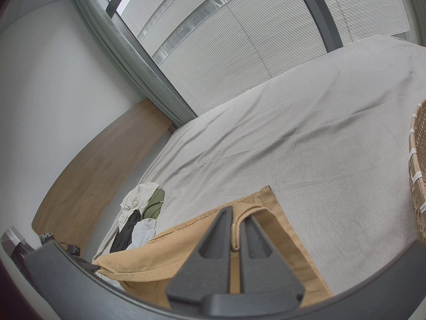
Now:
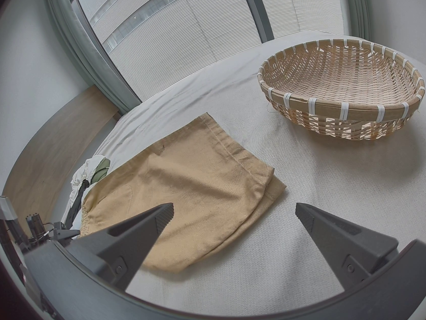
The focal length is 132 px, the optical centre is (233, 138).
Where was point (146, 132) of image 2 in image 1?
[208, 174]
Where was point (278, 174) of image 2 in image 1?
out of view
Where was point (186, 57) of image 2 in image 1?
[243, 69]
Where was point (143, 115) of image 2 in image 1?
[201, 140]
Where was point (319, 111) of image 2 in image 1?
moved
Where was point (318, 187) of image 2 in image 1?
out of view
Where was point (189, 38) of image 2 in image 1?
[245, 48]
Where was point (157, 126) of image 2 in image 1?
[223, 171]
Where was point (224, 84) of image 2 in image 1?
[312, 121]
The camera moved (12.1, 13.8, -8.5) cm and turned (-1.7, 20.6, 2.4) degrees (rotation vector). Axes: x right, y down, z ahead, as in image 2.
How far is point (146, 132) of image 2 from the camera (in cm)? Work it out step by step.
Same point in image 1: (208, 174)
Lens distortion: too large to triangulate
Depth by eye ≈ 46.5 cm
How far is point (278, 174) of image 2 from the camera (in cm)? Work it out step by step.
Same point in image 1: out of view, so can't triangulate
Depth by eye ≈ 16.2 cm
